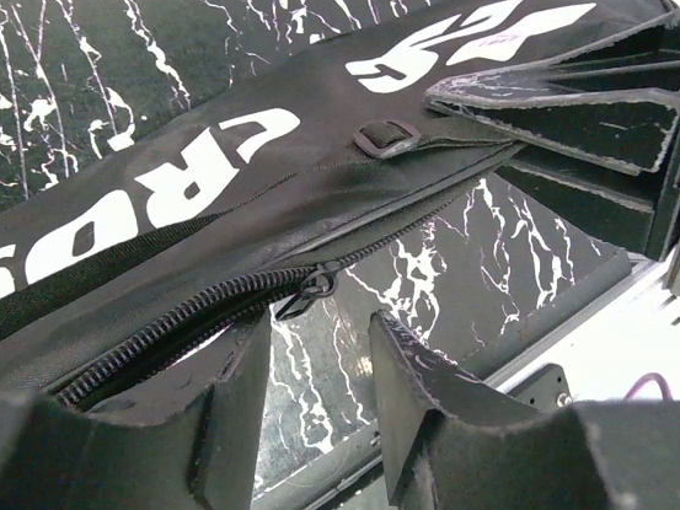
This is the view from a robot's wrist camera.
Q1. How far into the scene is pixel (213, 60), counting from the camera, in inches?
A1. I'd estimate 12.5 in.

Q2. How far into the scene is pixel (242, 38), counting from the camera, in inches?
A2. I'd estimate 12.9 in.

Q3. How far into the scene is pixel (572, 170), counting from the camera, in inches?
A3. I'd estimate 5.9 in.

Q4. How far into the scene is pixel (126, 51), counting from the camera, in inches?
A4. I'd estimate 11.5 in.

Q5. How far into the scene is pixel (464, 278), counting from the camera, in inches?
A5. I'd estimate 16.6 in.

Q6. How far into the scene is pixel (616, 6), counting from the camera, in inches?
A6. I'd estimate 7.7 in.

